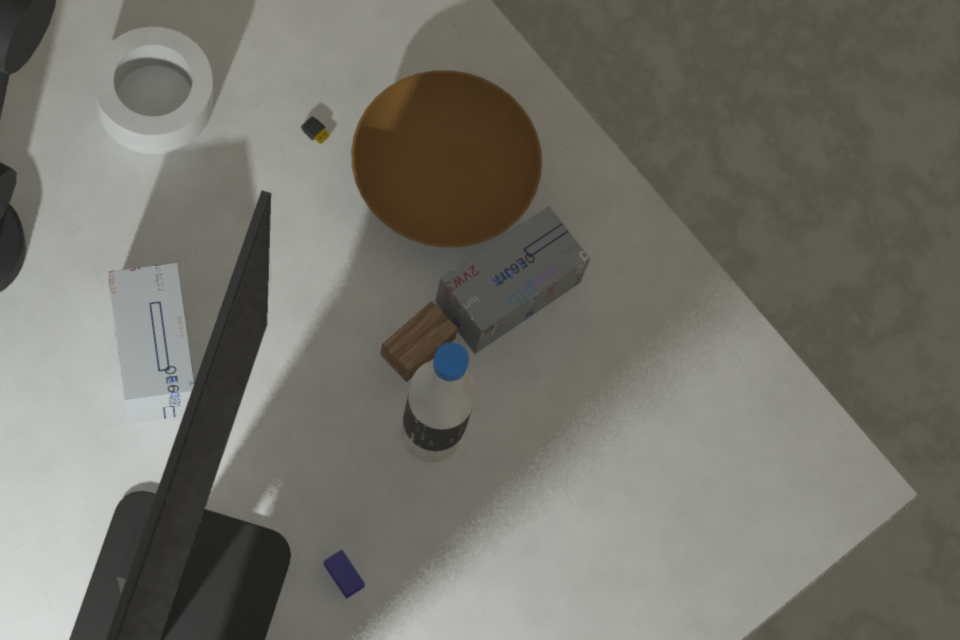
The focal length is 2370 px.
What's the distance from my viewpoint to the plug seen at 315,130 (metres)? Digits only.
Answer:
2.34
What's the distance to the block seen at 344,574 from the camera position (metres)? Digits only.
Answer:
2.20
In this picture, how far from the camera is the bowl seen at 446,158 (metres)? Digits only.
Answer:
2.35
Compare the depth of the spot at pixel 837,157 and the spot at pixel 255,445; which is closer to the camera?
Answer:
spot at pixel 255,445
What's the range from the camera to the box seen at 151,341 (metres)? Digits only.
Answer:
2.19
